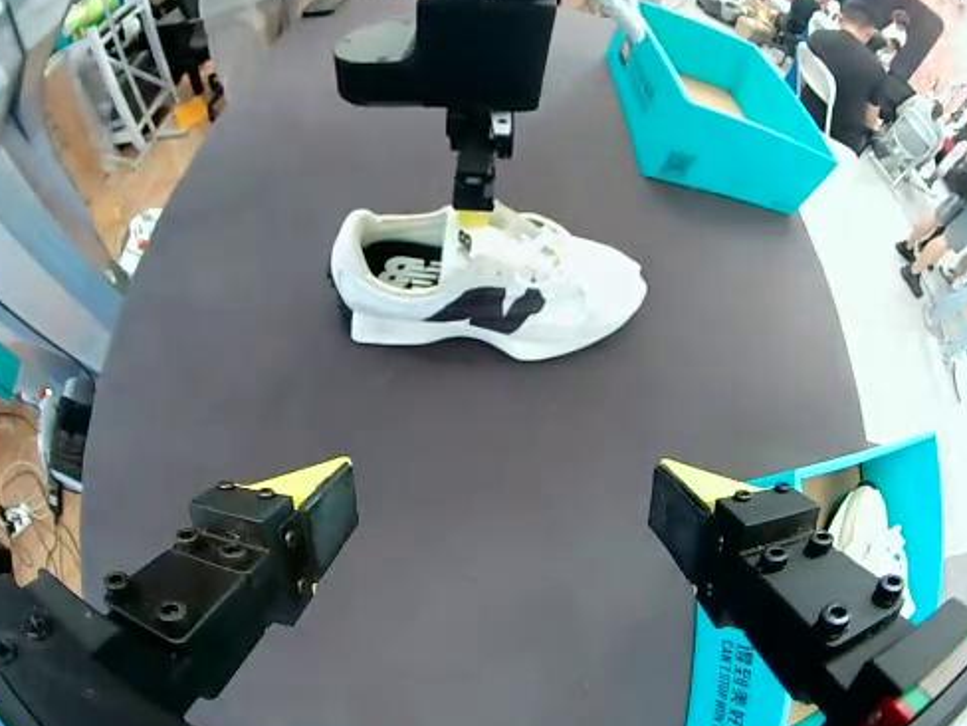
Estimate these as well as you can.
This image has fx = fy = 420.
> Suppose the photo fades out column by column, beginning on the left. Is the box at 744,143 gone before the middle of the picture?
no
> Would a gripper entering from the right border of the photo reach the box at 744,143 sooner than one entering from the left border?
yes
